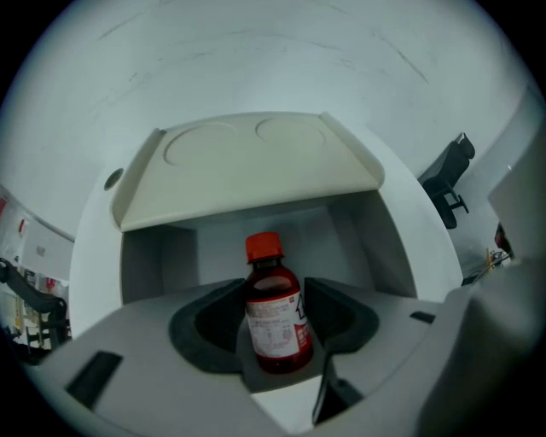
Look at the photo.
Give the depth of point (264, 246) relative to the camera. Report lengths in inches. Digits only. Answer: 3.8
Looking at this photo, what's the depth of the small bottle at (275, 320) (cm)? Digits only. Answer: 7.4
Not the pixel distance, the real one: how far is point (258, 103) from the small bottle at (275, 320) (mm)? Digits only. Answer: 361
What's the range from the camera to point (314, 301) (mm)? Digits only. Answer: 75
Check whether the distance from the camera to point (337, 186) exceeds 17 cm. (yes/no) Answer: No
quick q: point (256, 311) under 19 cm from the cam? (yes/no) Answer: Yes
